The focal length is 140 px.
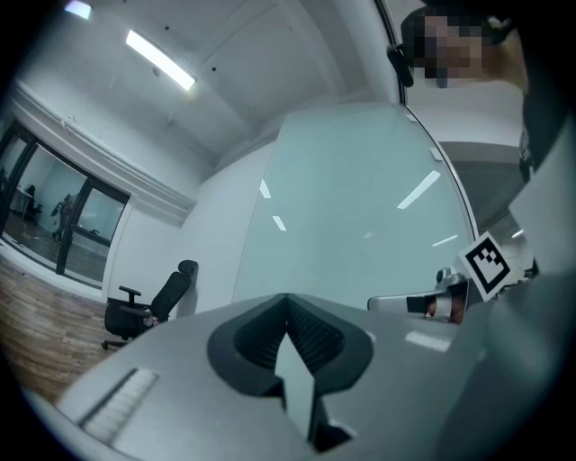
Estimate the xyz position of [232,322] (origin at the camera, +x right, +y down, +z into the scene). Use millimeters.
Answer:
(-29, 50, 61)

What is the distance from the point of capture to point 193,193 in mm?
2258

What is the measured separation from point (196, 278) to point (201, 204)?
1.188 meters

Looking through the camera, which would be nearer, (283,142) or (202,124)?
(283,142)

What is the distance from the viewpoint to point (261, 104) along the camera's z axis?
156.6cm

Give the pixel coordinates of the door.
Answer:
(360, 208)

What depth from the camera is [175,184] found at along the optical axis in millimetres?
1969

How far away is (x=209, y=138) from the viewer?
2167mm

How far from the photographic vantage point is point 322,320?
0.216ft

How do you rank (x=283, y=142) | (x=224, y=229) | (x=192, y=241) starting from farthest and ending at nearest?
1. (x=192, y=241)
2. (x=224, y=229)
3. (x=283, y=142)

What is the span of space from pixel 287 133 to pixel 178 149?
8.289 ft

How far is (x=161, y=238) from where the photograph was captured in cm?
186.0

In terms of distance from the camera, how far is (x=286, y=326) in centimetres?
9.7

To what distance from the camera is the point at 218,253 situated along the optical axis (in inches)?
41.39

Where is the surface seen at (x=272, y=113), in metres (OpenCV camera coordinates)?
(-0.231, -1.763, 1.700)

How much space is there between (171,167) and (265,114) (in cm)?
186.9

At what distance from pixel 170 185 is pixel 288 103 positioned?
2.182 m

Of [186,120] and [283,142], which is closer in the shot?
[283,142]
